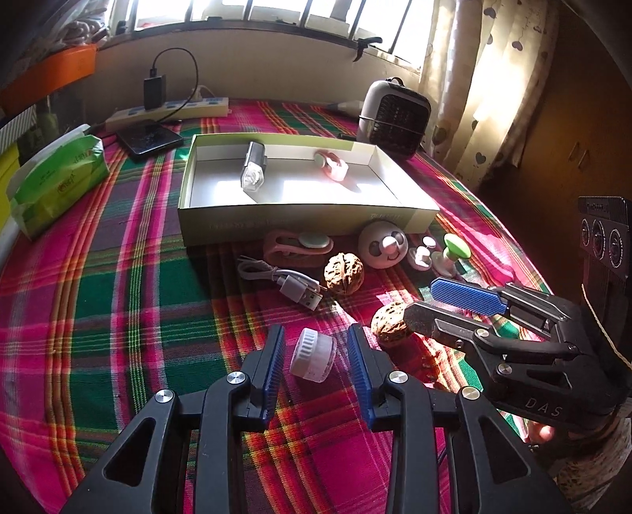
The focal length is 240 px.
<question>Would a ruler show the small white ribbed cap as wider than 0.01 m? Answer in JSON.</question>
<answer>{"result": true}</answer>
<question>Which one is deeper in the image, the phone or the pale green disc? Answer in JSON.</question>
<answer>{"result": "phone"}</answer>
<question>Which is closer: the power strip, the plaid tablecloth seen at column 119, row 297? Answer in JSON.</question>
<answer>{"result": "plaid tablecloth"}</answer>
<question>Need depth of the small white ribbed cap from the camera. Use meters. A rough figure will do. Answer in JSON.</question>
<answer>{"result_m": 0.12}</answer>
